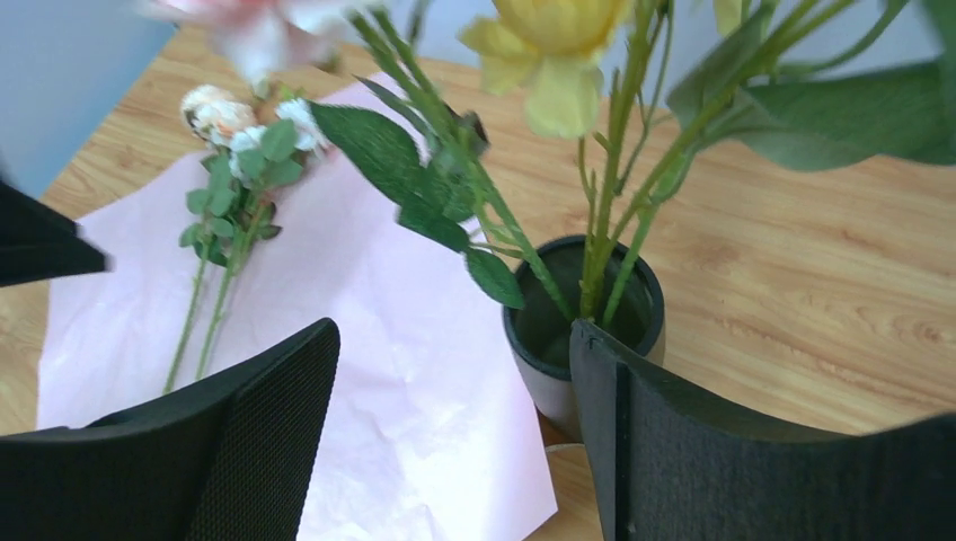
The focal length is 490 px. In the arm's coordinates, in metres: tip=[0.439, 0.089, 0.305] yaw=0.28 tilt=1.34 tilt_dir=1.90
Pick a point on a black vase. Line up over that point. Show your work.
Black vase: at (536, 324)
Spot straight below the gripper: (538, 442)
Offset right in the picture ≈ 0.018 m
Offset up in the picture ≈ 0.032 m
Picture right, in the arm's axes = (cos(yaw), sin(yaw)) = (cos(0.28), sin(0.28)) = (0.961, 0.276)
Picture up, in the arm's axes = (-sin(yaw), cos(yaw)) = (-0.276, 0.961)
Move = offset right · picture right + offset up · picture up = 0.018 · (0.961, 0.276) + 0.032 · (-0.276, 0.961) = (0.008, 0.036) m
Target = tip + move = (0.439, 0.089) + (0.008, 0.036) = (0.447, 0.125) m
Length of the move = √(0.008² + 0.036²) = 0.037 m
Lined up before the move (within 0.02 m)? 0.037 ≥ 0.02, so no
